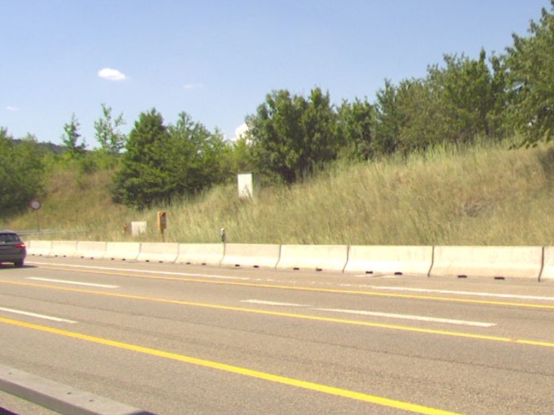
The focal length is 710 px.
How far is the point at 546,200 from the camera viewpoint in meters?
21.8

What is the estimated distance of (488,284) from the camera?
1735cm

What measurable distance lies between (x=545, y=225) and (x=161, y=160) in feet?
162

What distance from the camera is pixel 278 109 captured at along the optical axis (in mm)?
35295

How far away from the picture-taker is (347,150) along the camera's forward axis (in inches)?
2073

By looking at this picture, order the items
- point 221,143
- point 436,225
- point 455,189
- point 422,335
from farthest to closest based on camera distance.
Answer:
point 221,143 > point 455,189 > point 436,225 > point 422,335

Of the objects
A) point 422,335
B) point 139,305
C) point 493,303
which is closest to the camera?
point 422,335

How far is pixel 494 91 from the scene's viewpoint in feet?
93.6

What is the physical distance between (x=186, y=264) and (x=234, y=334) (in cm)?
1937

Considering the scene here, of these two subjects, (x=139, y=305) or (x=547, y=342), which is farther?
(x=139, y=305)

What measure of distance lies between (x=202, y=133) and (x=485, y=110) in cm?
4015

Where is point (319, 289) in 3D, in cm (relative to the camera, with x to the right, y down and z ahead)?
(111, 202, 1801)

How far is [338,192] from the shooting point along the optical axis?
102 ft

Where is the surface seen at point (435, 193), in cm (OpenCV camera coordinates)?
(599, -52, 2618)

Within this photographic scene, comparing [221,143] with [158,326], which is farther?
[221,143]

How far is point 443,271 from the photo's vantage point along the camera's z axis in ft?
61.3

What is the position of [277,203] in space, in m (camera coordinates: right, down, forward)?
(0.07, -0.17, 32.93)

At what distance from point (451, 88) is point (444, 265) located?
52.3 feet

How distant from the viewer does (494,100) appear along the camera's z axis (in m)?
28.9

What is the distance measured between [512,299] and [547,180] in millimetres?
10084

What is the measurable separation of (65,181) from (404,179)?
5708cm

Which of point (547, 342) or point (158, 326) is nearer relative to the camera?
point (547, 342)

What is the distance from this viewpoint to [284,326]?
11101 millimetres
